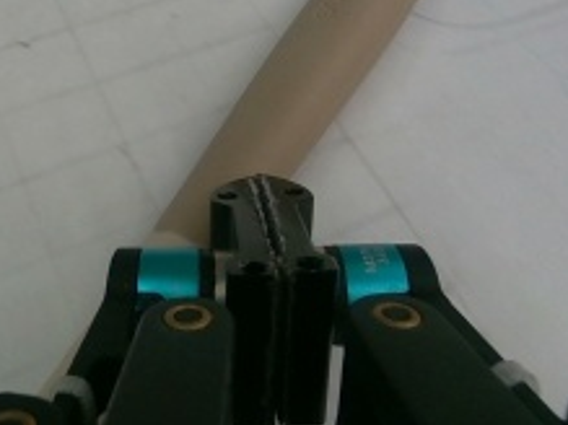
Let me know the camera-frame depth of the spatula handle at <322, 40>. about 0.120 m
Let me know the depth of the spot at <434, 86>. about 0.145 m
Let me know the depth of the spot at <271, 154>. about 0.104 m
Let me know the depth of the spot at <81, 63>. about 0.132 m
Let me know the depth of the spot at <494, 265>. about 0.125 m
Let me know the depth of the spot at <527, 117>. about 0.146 m
